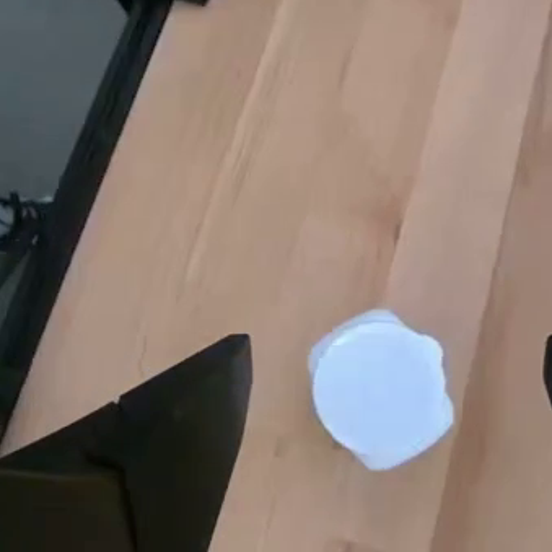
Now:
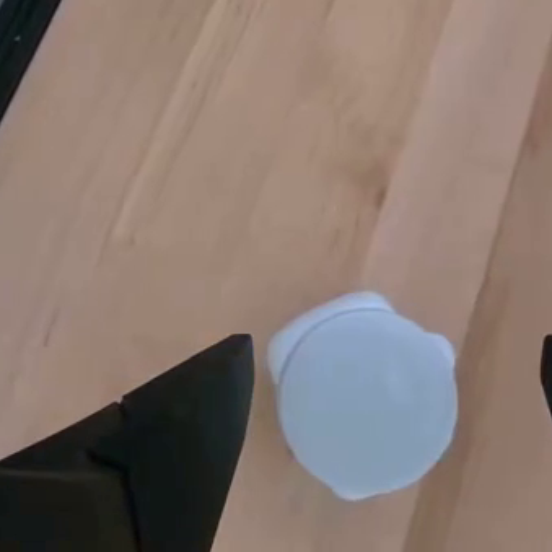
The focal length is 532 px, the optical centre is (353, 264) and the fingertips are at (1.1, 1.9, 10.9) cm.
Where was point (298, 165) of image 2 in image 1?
[328, 209]
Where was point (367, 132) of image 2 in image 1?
[383, 176]
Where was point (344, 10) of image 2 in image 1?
[356, 79]
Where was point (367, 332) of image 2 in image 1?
[377, 336]
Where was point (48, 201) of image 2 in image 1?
[134, 257]
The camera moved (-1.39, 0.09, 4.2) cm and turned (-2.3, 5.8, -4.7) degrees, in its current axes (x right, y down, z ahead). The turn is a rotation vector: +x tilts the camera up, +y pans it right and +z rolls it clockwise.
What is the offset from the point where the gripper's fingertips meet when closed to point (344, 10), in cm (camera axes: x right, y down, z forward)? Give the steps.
In image 1: (356, 79)
Lens distortion: small
Without the rotation = (356, 79) rotated by (2.3, -5.8, 4.7) degrees = (318, 53)
Parallax in y = 53 - 10 = 43 px
Pixels from centre = 53 - 264 = -211 px
Depth = (focal length × move down - pixels from centre × move ahead) / parallax = (532 × 0.09 - (-211) × 4.2) / 43 = (47.88 - (-886.2)) / 43 = 934.08 / 43 = 21.7 cm
Right of the camera = (x - centre x) × depth / focal length = (344 - 353) × 21.7 / 532 = -0.4 cm
Down from the camera = (y - centre y) × depth / focal length = (10 - 264) × 21.7 / 532 = -10.4 cm
Offset = (right, down, depth) - fingertips = (-0.4, -10.4, 21.7) - (1.1, 1.9, 10.9) = (-1.5, -12.3, 10.8) cm
Would the fingertips close on that exact spot? no
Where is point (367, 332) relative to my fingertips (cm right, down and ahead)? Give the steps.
In image 1: (377, 336)
Lens distortion: small
Without the rotation = (377, 336) rotated by (2.3, -5.8, 4.7) degrees = (318, 314)
Parallax in x = 318 - 367 = -49 px
Pixels from centre = 318 - 353 = -35 px
Depth = (focal length × move right - pixels from centre × move ahead) / parallax = (532 × (-1.39) - (-35) × 4.2) / (-49) = (-739.48 - (-147)) / (-49) = -592.48 / (-49) = 12.1 cm
Right of the camera = (x - centre x) × depth / focal length = (367 - 353) × 12.1 / 532 = 0.3 cm
Down from the camera = (y - centre y) × depth / focal length = (332 - 264) × 12.1 / 532 = 1.5 cm
Offset = (right, down, depth) - fingertips = (0.3, 1.5, 12.1) - (1.1, 1.9, 10.9) = (-0.8, -0.4, 1.2) cm
Would the fingertips close on that exact spot? maybe
